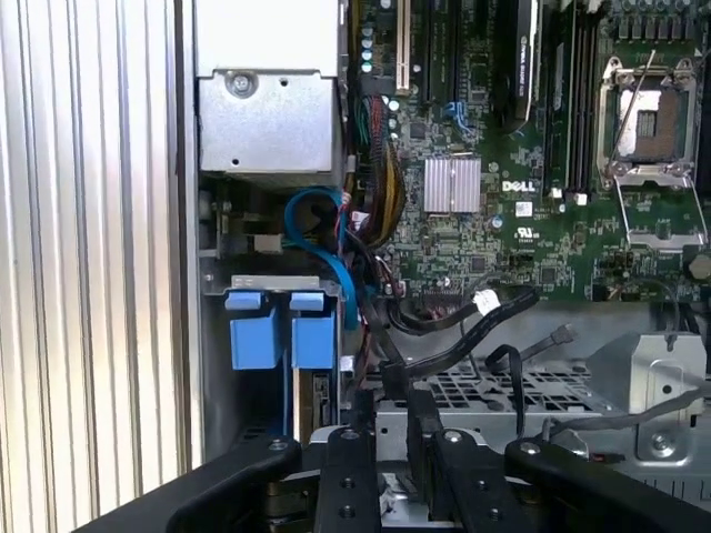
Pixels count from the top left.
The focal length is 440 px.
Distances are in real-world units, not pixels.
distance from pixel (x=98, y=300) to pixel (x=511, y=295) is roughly 349 mm
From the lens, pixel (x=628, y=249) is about 354 mm away.
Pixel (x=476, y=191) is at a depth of 339 mm.
